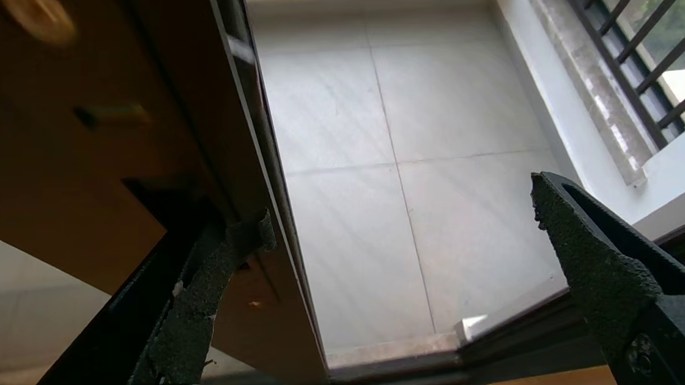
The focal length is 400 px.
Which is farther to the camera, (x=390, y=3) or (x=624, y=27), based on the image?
(x=390, y=3)

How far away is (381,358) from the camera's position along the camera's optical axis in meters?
1.14

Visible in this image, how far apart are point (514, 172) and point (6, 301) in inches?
68.38

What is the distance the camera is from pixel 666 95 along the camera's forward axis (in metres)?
1.14

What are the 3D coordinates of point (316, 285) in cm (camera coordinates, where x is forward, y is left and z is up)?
(123.3, 8.2, -29.3)

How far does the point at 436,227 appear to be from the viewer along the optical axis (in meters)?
1.34

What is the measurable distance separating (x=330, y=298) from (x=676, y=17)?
1.30 m

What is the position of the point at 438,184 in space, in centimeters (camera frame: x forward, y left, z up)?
(142.1, -35.0, 2.6)

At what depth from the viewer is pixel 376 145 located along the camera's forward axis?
1482 millimetres

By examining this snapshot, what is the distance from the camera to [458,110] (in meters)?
1.59

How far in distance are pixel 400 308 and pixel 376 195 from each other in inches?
15.66

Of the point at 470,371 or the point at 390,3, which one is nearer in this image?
the point at 470,371

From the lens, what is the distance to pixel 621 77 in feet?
4.06

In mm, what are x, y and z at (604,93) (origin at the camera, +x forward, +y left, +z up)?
(1248, -855, 324)

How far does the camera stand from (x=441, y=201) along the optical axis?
1391mm

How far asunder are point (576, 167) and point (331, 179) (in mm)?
874

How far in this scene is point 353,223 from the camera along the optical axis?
1.33m

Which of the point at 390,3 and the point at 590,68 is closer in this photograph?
the point at 590,68

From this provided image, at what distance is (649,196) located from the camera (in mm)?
1071

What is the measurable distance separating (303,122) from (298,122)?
0.02 metres

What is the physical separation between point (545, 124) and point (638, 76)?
37.7 centimetres
